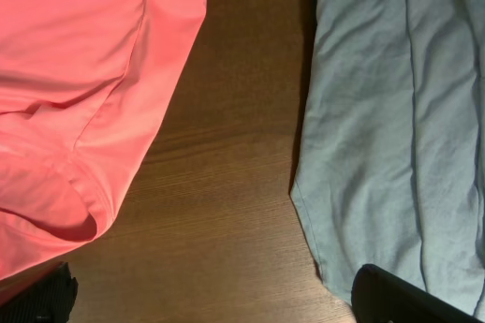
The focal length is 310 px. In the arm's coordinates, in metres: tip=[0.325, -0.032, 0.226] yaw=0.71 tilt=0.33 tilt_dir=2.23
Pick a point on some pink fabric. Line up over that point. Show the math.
Pink fabric: at (48, 74)
Going straight down, the gripper lands at: (209, 179)
Error right in the image ≈ -0.161 m
Error up in the image ≈ 0.106 m
Image right, in the arm's axes = (cos(yaw), sin(yaw)) = (cos(0.71), sin(0.71)) = (0.758, 0.652)
Image up, in the arm's axes = (-sin(yaw), cos(yaw)) = (-0.652, 0.758)
Move = error right × image right + error up × image up = -0.161 × (0.758, 0.652) + 0.106 × (-0.652, 0.758) = (-0.191, -0.025) m
New position = tip + move = (0.325, -0.032) + (-0.191, -0.025) = (0.134, -0.057) m
Distance to move = √((-0.191)² + (-0.025)²) = 0.193 m
Lined up before moving (within 0.02 m)? 0.193 ≥ 0.02, so no
